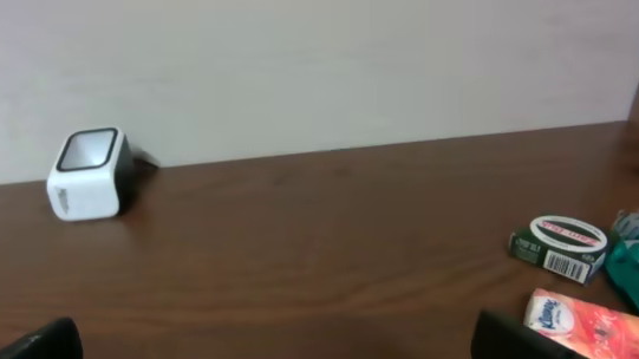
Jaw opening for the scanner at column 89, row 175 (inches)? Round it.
4 in

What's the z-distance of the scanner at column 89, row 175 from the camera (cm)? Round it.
46 cm

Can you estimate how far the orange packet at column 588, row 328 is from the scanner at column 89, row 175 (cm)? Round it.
49 cm

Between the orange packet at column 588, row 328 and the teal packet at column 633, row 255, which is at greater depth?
the teal packet

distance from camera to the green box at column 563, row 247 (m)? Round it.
0.33 m

